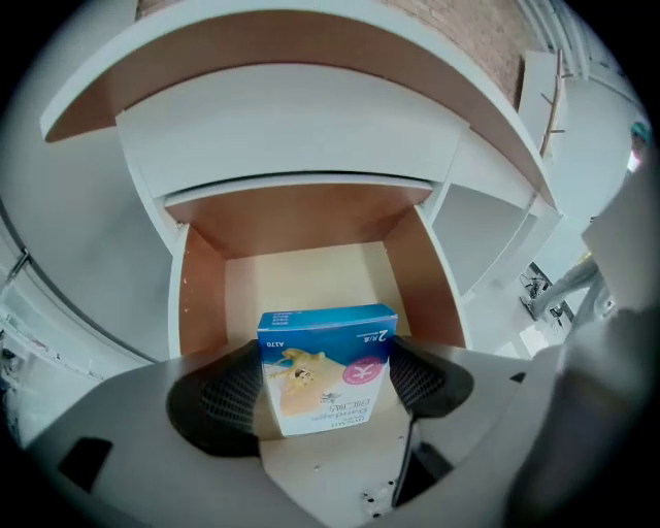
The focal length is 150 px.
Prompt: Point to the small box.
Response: 328,356

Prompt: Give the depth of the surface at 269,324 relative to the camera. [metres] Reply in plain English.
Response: From the lens, the surface at 269,324 is about 0.078 m away.

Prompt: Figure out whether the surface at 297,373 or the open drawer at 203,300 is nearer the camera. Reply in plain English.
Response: The open drawer at 203,300 and the surface at 297,373 differ in depth, and the closer of them is the surface at 297,373.

